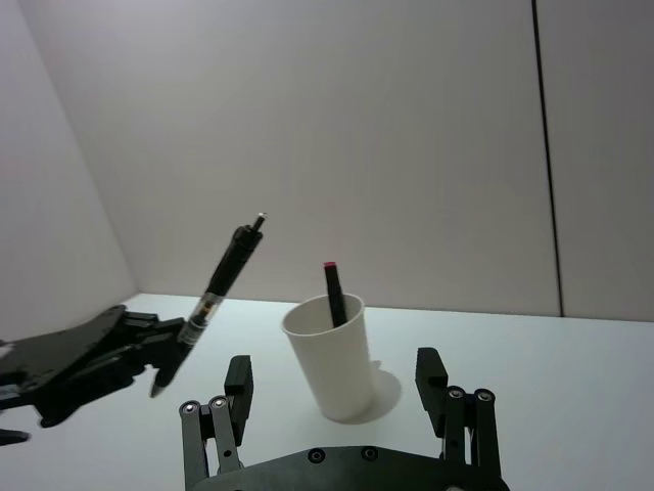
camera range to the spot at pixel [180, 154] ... 75.6 centimetres
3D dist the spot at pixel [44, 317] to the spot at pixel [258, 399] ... 60.6 centimetres
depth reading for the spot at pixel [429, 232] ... 56.1 centimetres
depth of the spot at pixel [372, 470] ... 10.0 centimetres
